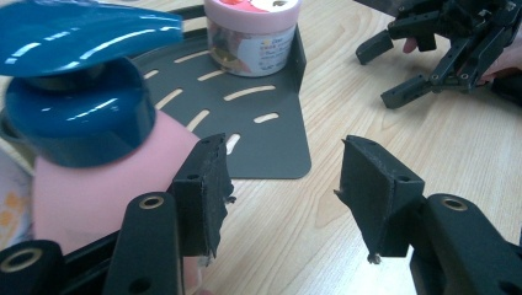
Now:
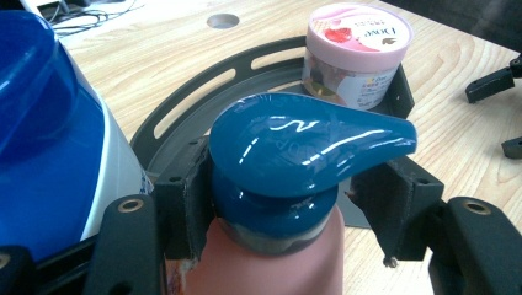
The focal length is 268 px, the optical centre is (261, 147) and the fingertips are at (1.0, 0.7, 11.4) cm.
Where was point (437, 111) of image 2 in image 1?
[336, 72]
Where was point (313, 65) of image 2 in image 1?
[215, 33]
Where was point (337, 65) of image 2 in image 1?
[233, 28]
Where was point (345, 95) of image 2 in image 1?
[246, 59]
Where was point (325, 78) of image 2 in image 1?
[229, 44]
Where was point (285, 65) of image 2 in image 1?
[191, 36]
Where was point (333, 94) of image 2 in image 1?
[235, 58]
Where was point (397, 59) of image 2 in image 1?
[288, 20]
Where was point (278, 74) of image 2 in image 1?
[185, 45]
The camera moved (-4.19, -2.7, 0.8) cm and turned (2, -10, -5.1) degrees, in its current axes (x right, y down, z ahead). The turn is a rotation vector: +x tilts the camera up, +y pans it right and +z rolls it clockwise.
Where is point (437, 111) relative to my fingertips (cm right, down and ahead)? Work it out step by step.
Same point in image 1: (336, 72)
Lens distortion: small
Corrected for the turn = (336, 72) rotated by (-2, 10, 5.1) degrees = (395, 87)
Parallax in x = 395 − 437 = -42 px
Pixels from centre = 395 − 261 = 134 px
Depth = (focal length × move right − pixels from centre × move ahead) / parallax = (268 × (-4.19) − 134 × 0.8) / (-42) = (-1122.92 − 107.2) / (-42) = -1230.12 / (-42) = 29.3 cm
Right of the camera ≈ 19.5 cm
Down from the camera ≈ -4.1 cm
From the fingertips = (right, down, depth) − fingertips = (19.5, -4.1, 29.3) − (1.0, 0.7, 11.4) = (18.5, -4.8, 17.9) cm
Between the fingers? no
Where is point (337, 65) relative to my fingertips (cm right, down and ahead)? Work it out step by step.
Same point in image 1: (233, 28)
Lens distortion: small
Corrected for the turn = (233, 28) rotated by (-2, 10, 5.1) degrees = (290, 39)
Parallax in x = 290 − 337 = -47 px
Pixels from centre = 290 − 261 = 29 px
Depth = (focal length × move right − pixels from centre × move ahead) / parallax = (268 × (-4.19) − 29 × 0.8) / (-47) = (-1122.92 − 23.2) / (-47) = -1146.12 / (-47) = 24.4 cm
Right of the camera = (x − centre x) × depth / focal length = (337 − 261) × 24.4 / 268 = 6.9 cm
Down from the camera = (y − centre y) × depth / focal length = (65 − 147) × 24.4 / 268 = -7.5 cm
From the fingertips = (right, down, depth) − fingertips = (6.9, -7.5, 24.4) − (1.0, 0.7, 11.4) = (5.9, -8.2, 13.0) cm
Between the fingers? no
